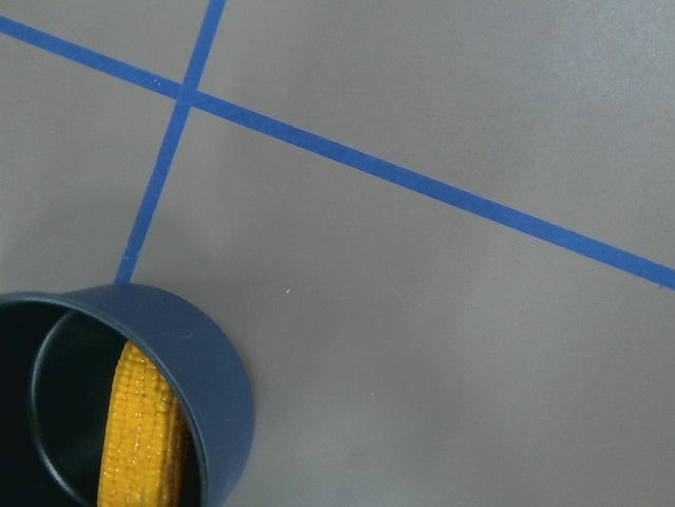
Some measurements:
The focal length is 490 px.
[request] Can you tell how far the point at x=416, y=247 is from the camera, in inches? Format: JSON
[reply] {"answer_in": 11.1}
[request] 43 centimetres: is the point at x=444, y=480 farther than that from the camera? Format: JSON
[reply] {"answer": false}
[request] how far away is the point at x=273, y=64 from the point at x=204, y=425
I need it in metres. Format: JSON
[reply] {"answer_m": 0.203}
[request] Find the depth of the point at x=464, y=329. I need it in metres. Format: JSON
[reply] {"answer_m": 0.282}
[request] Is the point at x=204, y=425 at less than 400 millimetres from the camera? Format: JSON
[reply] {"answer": true}
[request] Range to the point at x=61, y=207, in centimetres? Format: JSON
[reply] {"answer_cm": 31.6}
